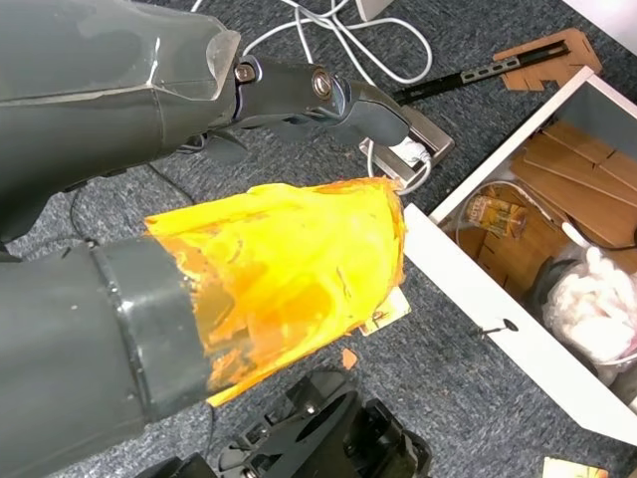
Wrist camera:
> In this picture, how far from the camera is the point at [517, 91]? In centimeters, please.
Close to 75.1 centimeters.
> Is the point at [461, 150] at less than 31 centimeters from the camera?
No
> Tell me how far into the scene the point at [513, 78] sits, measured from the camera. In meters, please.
It's about 0.752 meters away.
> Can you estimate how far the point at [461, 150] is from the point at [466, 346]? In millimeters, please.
They're about 317 millimeters apart.
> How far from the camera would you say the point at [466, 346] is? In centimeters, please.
It's roughly 66.6 centimeters from the lens.
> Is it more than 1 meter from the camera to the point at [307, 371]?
No
